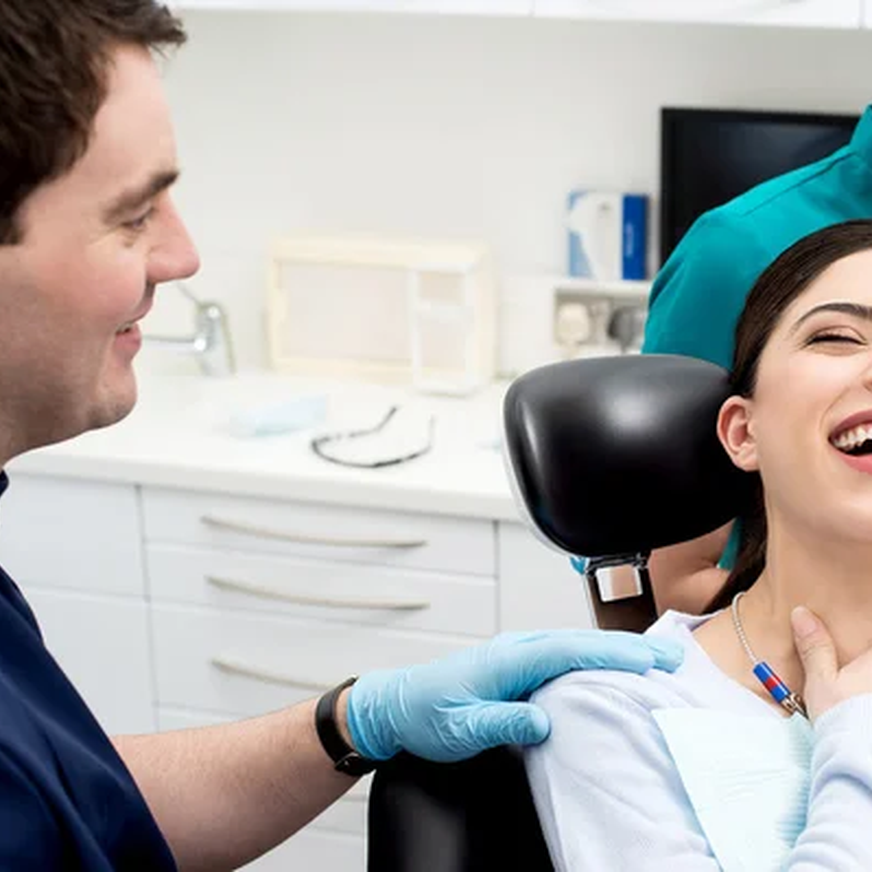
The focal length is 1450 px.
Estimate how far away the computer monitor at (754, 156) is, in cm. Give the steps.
Endpoints: (660, 123), (857, 123)
Physical size: about 35.9 cm
Size in pixels = 857 - 660 = 197 px
Distance from the camera = focal length * physical size / size in pixels = 1450 * 35.9 / 197 = 264.2 cm
